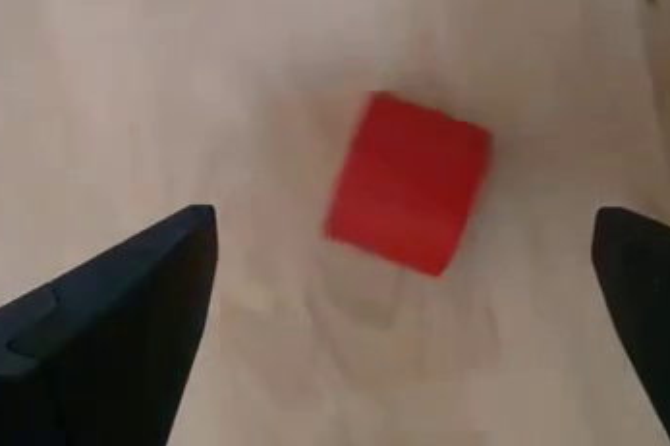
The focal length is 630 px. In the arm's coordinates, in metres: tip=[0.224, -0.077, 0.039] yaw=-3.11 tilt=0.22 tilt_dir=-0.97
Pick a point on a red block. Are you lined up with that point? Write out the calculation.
Red block: pixel (418, 155)
Going straight down, the gripper lands at: (411, 199)
Offset right in the picture ~ 0.001 m
Offset up in the picture ~ 0.010 m
Picture right, in the arm's axes = (cos(yaw), sin(yaw)) = (cos(-3.11), sin(-3.11)) = (-1.000, -0.032)
Picture up, in the arm's axes = (-sin(yaw), cos(yaw)) = (0.032, -1.000)
Move = offset right * picture right + offset up * picture up = 0.001 * (-1.000, -0.032) + 0.010 * (0.032, -1.000) = (-0.001, -0.010) m
New position = tip + move = (0.224, -0.077) + (-0.001, -0.010) = (0.223, -0.087) m
Distance to move = sqrt((-0.001)**2 + (-0.010)**2) = 0.010 m
Lined up (within 0.02 m)? 0.010 < 0.02, so yes
